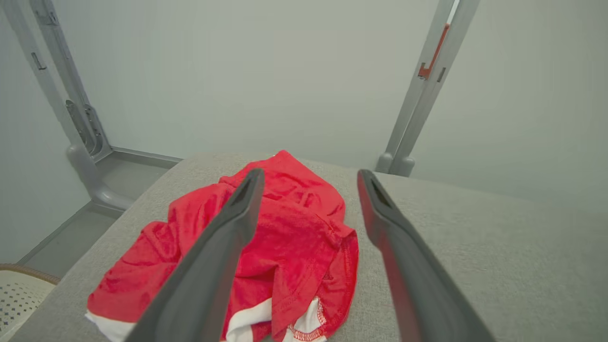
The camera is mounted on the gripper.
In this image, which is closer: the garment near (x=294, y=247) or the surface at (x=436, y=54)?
The garment near (x=294, y=247)

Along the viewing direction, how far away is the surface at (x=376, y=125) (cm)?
65.2 cm

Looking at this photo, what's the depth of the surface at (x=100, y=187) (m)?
0.656 m

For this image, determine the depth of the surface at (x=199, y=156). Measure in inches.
16.4 in

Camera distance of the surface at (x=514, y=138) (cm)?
60.6 cm

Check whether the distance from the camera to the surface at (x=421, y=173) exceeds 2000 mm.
No

